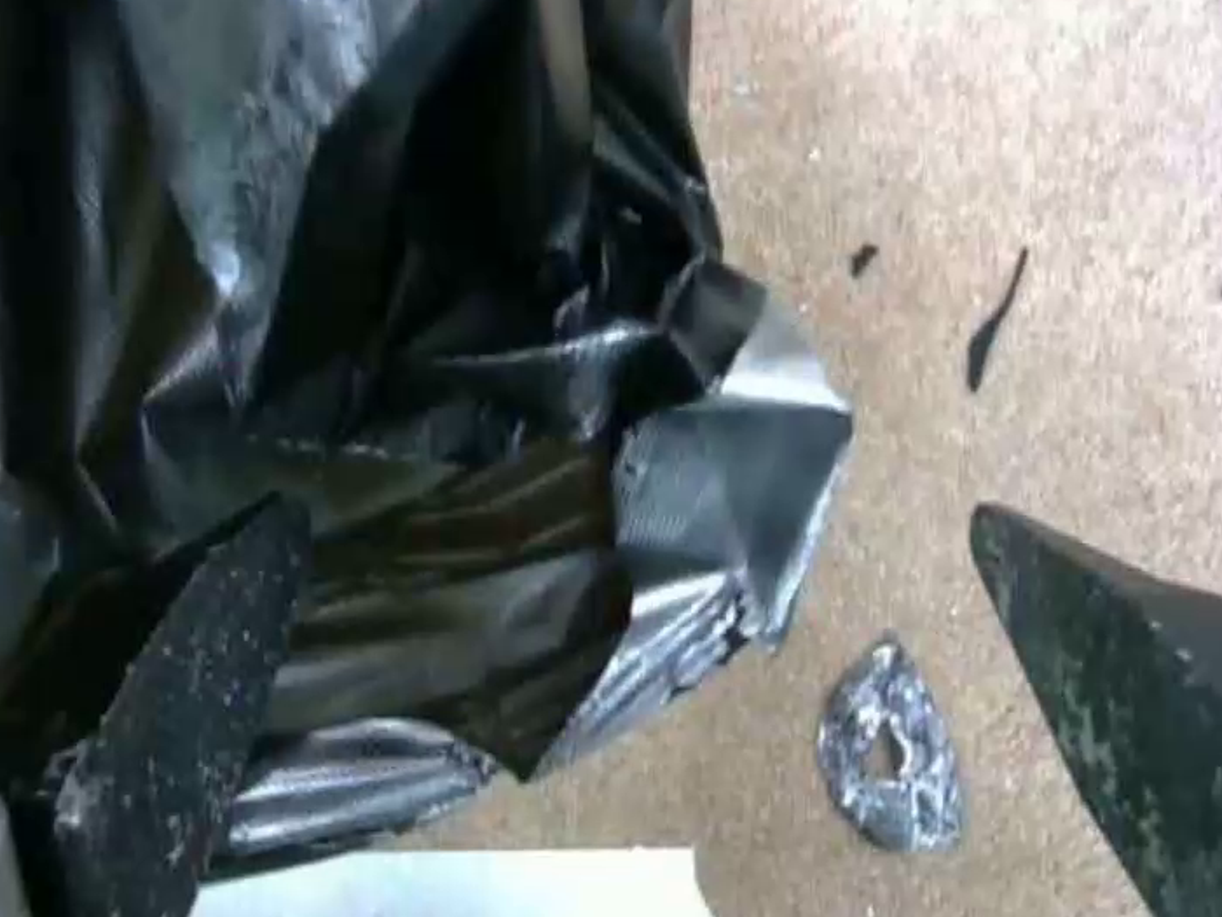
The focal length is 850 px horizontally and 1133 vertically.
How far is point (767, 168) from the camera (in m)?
0.435
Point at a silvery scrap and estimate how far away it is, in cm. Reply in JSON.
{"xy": [891, 750], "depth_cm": 37.3}
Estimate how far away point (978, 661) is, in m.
0.369
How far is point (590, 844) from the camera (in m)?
0.397
